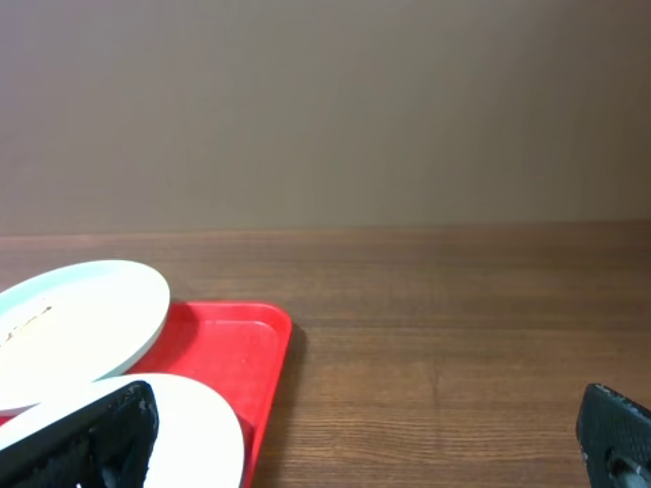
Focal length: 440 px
With respect to the gripper tips, the lateral displacement of the smeared plate @ column 60, row 334 is 28.8 centimetres left.
The tray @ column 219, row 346 lies roughly 33.3 centimetres from the fingertips.
Depth-wise, along the approach, the smeared plate @ column 60, row 334 lies in front of the fingers by 26.0 centimetres.
